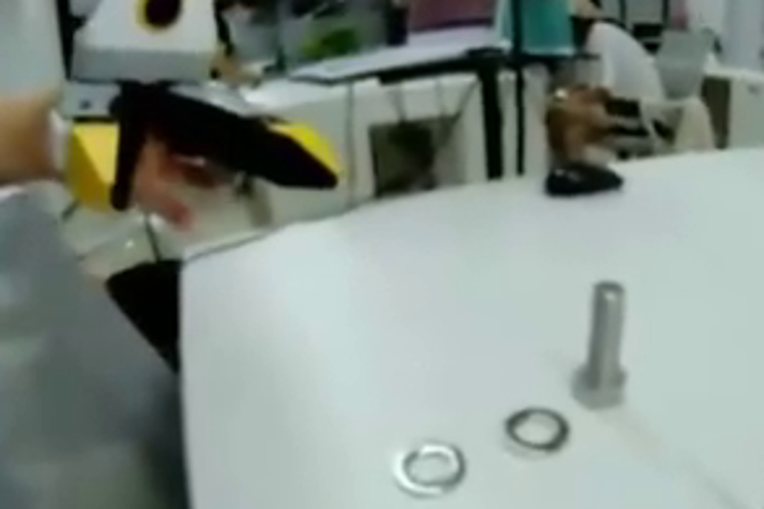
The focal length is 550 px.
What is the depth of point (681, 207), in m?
0.57
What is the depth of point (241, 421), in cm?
30.7
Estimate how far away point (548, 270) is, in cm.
45.1
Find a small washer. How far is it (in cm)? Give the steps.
Location: (426, 471)
Opposite edges: (395, 468), (465, 468)
Size in pixels = 465 - 395 = 70 px
Actual size ~ 3.4 cm
Depth = focal length * actual size / size in pixels = 550 * 3.4 / 70 = 26.7 cm
